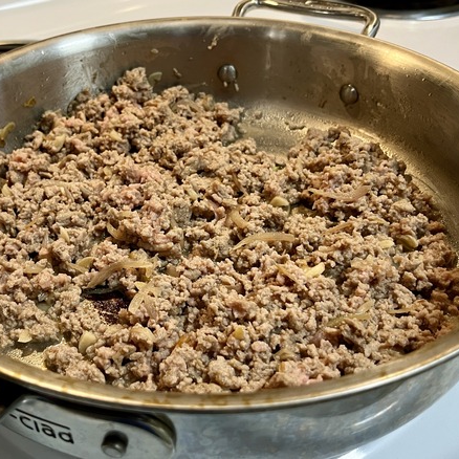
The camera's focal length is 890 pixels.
* **the all-clad logo near [43, 425] range from camera:** 30.9 cm
* **measured depth of the sliced onion near [116, 268]:** 40.0 cm
* **depth reading for the cooked ground meat near [195, 248]:** 41.5 cm
* **the spot at pixel [49, 190] distance from viewpoint:** 43.6 cm
* **the spot at pixel [421, 89] depth from viewpoint:** 45.0 cm
* **Euclidean the all-clad logo near [43, 425]–the sliced onion near [116, 268]:** 10.5 cm
* **the spot at pixel [7, 271] depth value:** 40.1 cm
* **3D dist the cooked ground meat near [195, 248] to the spot at pixel [157, 34]:** 13.4 cm
